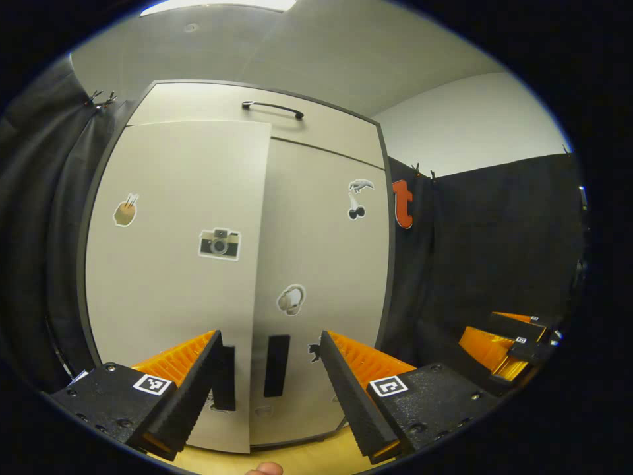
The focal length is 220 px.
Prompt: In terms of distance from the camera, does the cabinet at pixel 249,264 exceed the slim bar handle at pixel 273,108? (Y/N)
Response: N

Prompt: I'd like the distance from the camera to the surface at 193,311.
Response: 16.8 cm

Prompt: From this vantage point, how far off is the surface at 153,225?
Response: 16.5 cm

